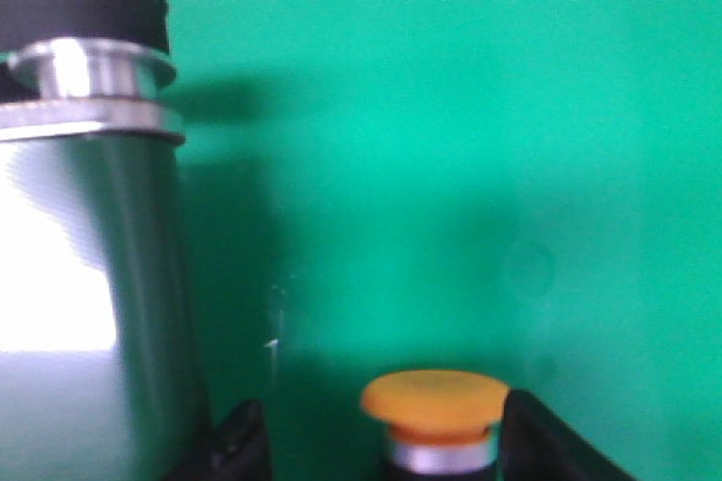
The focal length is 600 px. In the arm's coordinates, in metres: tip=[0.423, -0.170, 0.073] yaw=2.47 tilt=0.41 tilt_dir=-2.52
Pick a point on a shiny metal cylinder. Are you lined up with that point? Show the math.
Shiny metal cylinder: at (75, 307)
Spot straight below the gripper: (384, 428)
Gap right in the picture ≈ -0.055 m
Gap up in the picture ≈ 0.028 m
Picture right, in the arm's axes = (cos(yaw), sin(yaw)) = (cos(2.47), sin(2.47)) = (-0.783, 0.622)
Picture up, in the arm's axes = (-sin(yaw), cos(yaw)) = (-0.622, -0.783)
Move = gap right * picture right + gap up * picture up = -0.055 * (-0.783, 0.622) + 0.028 * (-0.622, -0.783) = (0.026, -0.056) m
Goal = tip + move = (0.423, -0.170) + (0.026, -0.056) = (0.449, -0.226) m
Length of the move = sqrt(0.026^2 + (-0.056)^2) = 0.062 m
Lined up (within 0.02 m)? 0.062 >= 0.02, so no
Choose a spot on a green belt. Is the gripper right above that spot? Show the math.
Green belt: at (481, 185)
Spot straight below the gripper: (384, 428)
Gap right in the picture ≈ 0.031 m
Gap up in the picture ≈ 0.058 m
Picture right, in the arm's axes = (cos(yaw), sin(yaw)) = (cos(2.47), sin(2.47)) = (-0.783, 0.622)
Picture up, in the arm's axes = (-sin(yaw), cos(yaw)) = (-0.622, -0.783)
Move = gap right * picture right + gap up * picture up = 0.031 * (-0.783, 0.622) + 0.058 * (-0.622, -0.783) = (-0.060, -0.026) m
Goal = tip + move = (0.423, -0.170) + (-0.060, -0.026) = (0.363, -0.196) m
Length of the move = sqrt((-0.060)^2 + (-0.026)^2) = 0.065 m
Lined up (within 0.02 m)? 0.065 >= 0.02, so no
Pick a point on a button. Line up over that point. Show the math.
Button: at (432, 422)
Spot straight below the gripper: (384, 428)
Gap right in the picture ≈ 0.009 m
Gap up in the picture ≈ 0.002 m
Picture right, in the arm's axes = (cos(yaw), sin(yaw)) = (cos(2.47), sin(2.47)) = (-0.783, 0.622)
Picture up, in the arm's axes = (-sin(yaw), cos(yaw)) = (-0.622, -0.783)
Move = gap right * picture right + gap up * picture up = 0.009 * (-0.783, 0.622) + 0.002 * (-0.622, -0.783) = (-0.008, 0.004) m
Goal = tip + move = (0.423, -0.170) + (-0.008, 0.004) = (0.415, -0.166) m
Length of the move = sqrt((-0.008)^2 + 0.004^2) = 0.009 m
Lined up before moving (within 0.02 m)? 0.009 < 0.02, so yes
